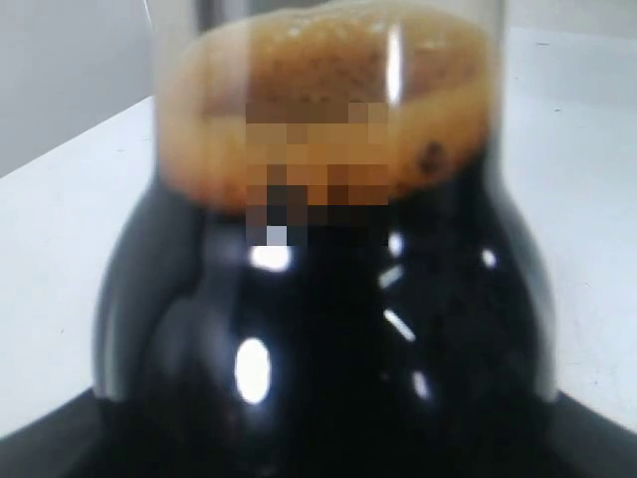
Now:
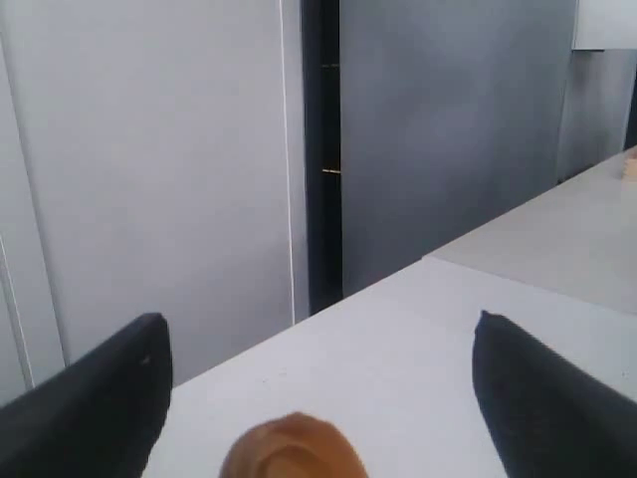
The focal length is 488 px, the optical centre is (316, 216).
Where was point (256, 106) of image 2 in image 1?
out of view
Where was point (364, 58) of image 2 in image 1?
out of view
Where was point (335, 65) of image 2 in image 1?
out of view
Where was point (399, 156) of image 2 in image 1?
out of view
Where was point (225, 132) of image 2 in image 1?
out of view
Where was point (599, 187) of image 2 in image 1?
out of view
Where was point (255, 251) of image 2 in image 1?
[108, 41]
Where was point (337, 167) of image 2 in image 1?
out of view
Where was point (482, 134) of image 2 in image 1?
out of view
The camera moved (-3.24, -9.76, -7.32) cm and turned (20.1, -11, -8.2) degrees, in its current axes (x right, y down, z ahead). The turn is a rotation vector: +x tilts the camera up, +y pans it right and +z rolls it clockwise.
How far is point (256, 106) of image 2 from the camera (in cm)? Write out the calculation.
Same point in image 1: out of view, so can't triangulate
Depth ≈ 104.6 cm
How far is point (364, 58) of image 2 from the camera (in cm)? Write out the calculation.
Same point in image 1: out of view, so can't triangulate
Depth ≈ 111.7 cm
